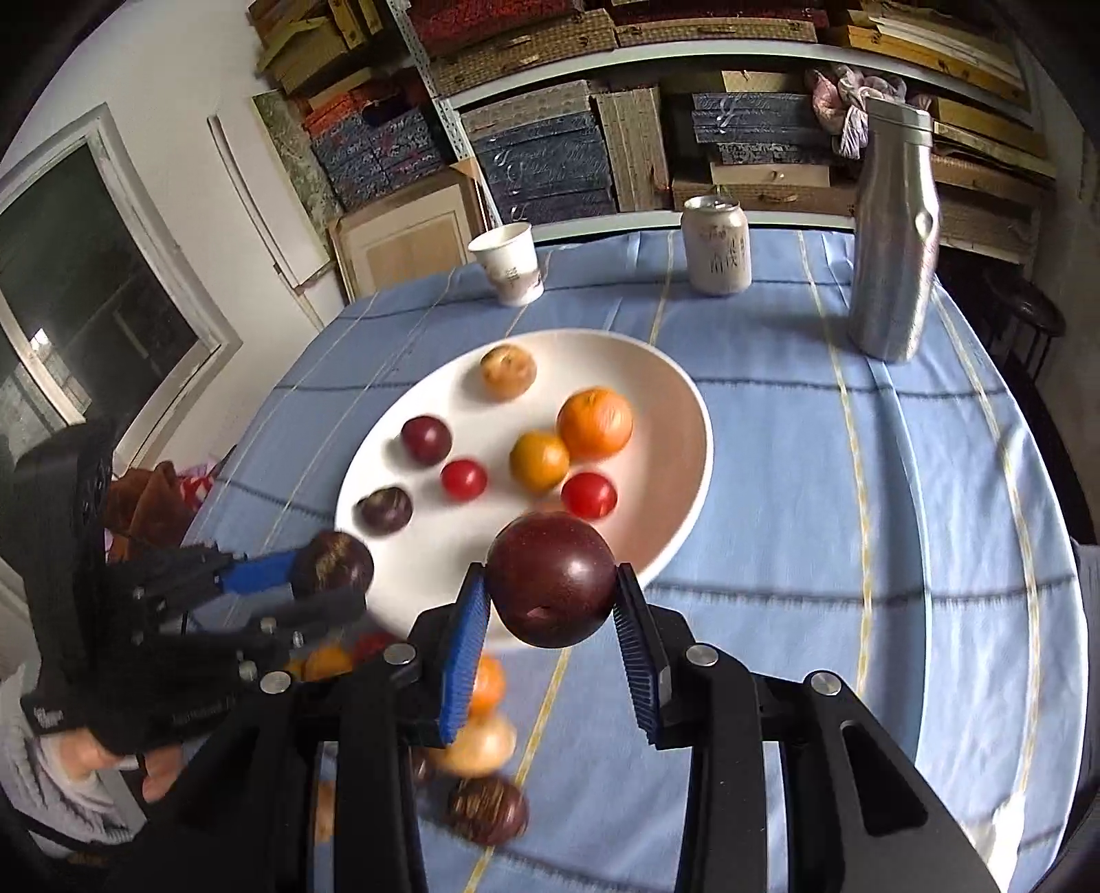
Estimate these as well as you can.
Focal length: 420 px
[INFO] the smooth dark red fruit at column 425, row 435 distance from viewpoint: 294 millimeters.
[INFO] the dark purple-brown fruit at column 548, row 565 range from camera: 111 millimeters.
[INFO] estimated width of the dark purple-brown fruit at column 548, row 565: 37 millimeters.
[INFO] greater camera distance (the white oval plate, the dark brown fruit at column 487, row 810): The white oval plate.
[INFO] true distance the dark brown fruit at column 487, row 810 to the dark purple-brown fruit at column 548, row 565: 139 millimeters.
